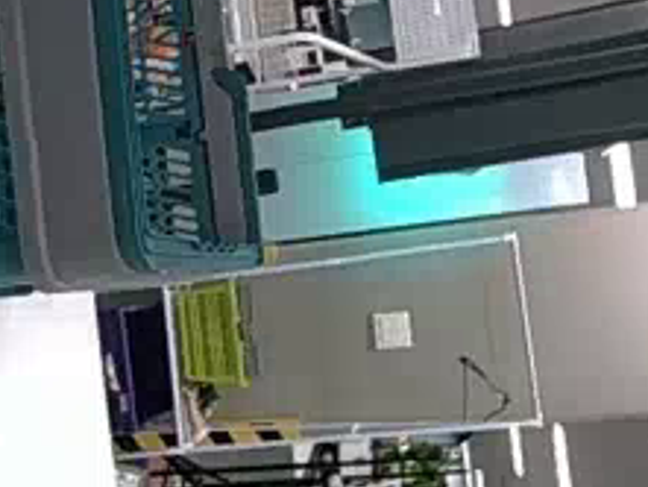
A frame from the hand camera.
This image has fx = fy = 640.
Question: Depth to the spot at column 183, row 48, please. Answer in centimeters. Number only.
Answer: 57.3

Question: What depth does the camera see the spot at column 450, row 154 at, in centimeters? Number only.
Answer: 164.1

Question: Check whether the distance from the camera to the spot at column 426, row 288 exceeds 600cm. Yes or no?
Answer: no

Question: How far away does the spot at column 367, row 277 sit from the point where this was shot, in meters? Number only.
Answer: 2.316

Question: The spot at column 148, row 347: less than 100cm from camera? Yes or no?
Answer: no

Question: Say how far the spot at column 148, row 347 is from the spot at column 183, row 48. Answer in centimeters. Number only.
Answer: 167.7

